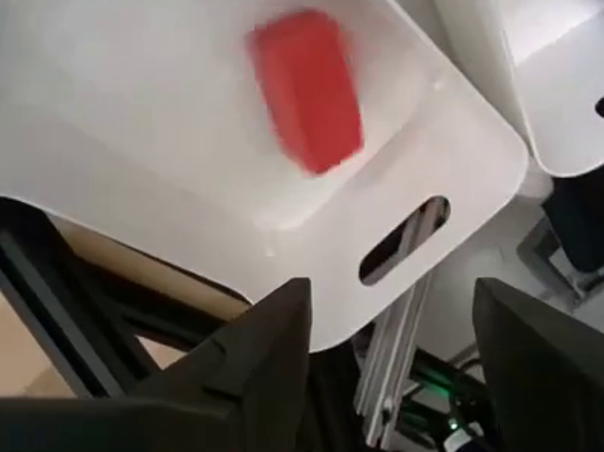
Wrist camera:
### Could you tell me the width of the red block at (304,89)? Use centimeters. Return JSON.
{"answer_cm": 3.9}

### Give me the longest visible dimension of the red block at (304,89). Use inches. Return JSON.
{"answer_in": 2.7}

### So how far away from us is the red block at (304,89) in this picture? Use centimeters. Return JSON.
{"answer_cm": 20.1}

